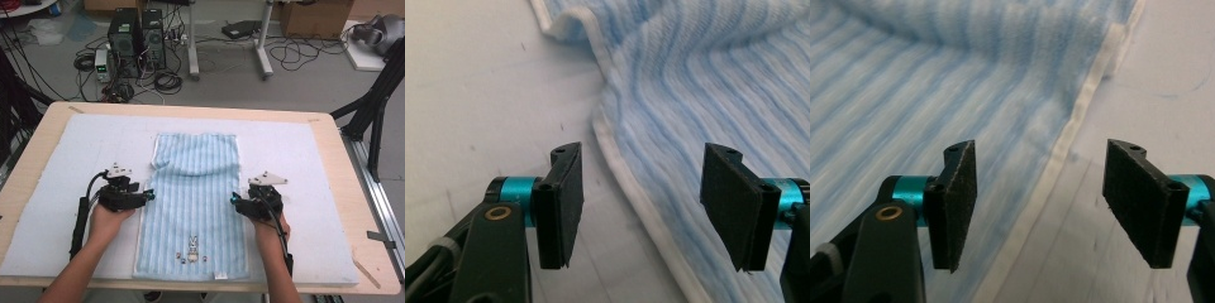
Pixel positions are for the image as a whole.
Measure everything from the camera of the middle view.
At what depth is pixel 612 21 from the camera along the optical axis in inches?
6.00

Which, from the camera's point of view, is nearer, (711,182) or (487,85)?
(711,182)

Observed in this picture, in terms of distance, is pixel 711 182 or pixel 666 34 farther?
pixel 666 34

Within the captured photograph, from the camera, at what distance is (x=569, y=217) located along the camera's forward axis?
0.08m

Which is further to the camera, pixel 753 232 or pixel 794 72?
pixel 794 72

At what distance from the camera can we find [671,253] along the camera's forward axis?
0.11 m

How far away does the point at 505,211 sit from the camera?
69mm

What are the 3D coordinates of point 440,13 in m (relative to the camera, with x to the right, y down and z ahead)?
(-0.093, -0.078, 0.156)

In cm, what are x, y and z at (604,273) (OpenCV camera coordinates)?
(-0.1, 4.5, 10.1)

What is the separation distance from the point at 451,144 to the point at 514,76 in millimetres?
47

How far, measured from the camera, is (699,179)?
0.418 feet

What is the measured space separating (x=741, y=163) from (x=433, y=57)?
0.15 metres

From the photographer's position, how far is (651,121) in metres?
0.14

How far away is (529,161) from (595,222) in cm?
3.9

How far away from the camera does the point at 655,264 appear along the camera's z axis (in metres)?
0.11

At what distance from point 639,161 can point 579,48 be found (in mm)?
78

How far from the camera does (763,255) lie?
2.78 inches
